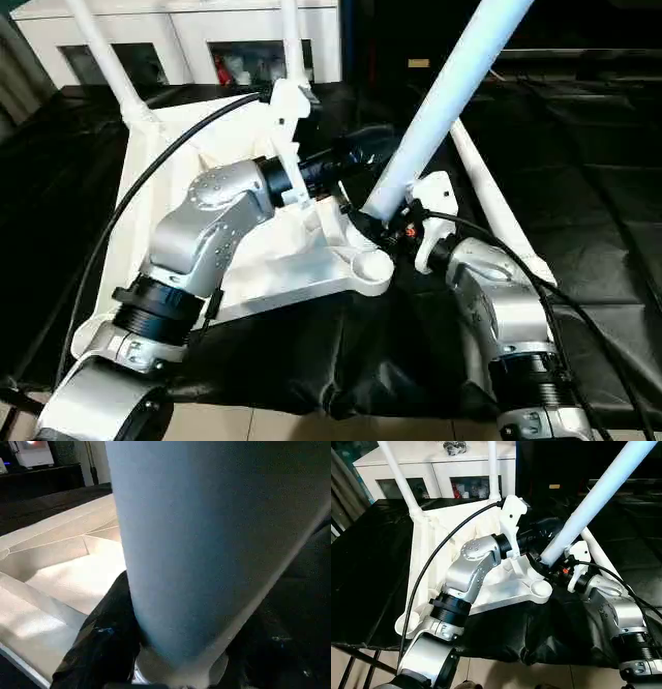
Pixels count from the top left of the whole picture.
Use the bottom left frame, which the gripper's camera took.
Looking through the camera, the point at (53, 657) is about 7.0 inches away.
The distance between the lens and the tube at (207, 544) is 1.8 inches.
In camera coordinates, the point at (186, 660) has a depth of 3.0 inches.
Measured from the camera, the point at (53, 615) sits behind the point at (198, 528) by 6.9 inches.
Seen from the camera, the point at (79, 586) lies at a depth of 11.0 inches.
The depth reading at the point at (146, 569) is 2.3 inches.
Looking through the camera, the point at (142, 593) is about 2.6 inches away.
